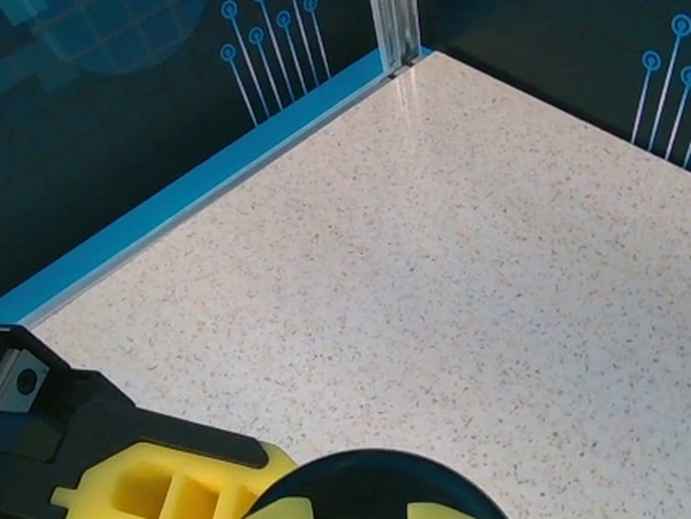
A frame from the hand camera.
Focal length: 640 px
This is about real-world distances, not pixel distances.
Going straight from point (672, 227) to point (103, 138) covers 0.538 m.
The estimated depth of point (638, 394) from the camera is 0.450 m.
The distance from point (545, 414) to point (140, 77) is 0.487 m.
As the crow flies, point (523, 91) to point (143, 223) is 0.432 m.
